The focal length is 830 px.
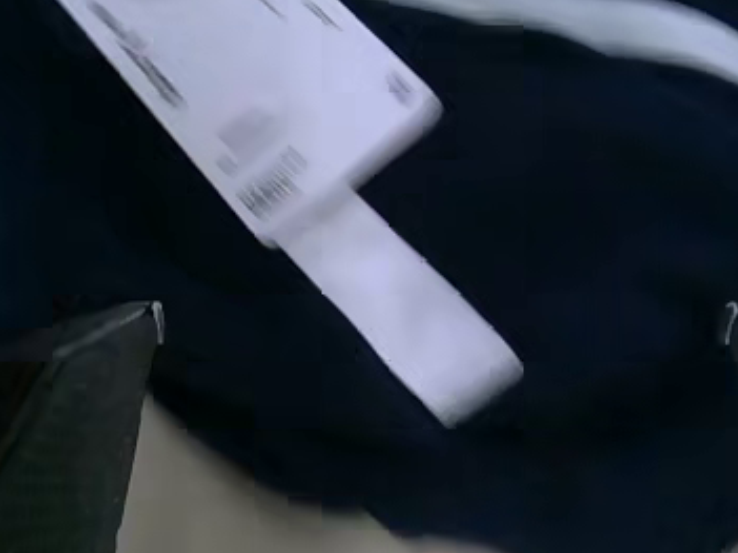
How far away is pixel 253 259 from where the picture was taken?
0.639 ft

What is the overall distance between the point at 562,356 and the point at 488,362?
0.053 feet

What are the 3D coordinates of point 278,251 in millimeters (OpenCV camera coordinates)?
(-21, -6, 195)

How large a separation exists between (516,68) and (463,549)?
0.117m

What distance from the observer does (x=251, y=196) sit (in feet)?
0.644

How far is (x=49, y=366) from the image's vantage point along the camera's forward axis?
2.93 inches

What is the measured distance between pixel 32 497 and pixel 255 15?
0.550 feet

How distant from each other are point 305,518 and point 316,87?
10.3 centimetres

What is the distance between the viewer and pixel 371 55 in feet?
0.681

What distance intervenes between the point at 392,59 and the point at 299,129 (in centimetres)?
3.0

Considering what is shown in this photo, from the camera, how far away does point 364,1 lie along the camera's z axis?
21.6cm

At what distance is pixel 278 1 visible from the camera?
0.700ft

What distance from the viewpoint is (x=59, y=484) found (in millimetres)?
73

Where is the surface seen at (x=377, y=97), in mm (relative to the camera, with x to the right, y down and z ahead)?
(2, -44, 203)

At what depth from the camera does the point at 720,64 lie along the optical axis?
208 millimetres

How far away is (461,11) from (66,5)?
4.18 inches

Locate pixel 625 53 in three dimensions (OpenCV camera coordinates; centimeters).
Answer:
(6.5, -5.7, 20.9)

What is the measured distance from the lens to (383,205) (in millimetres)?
196
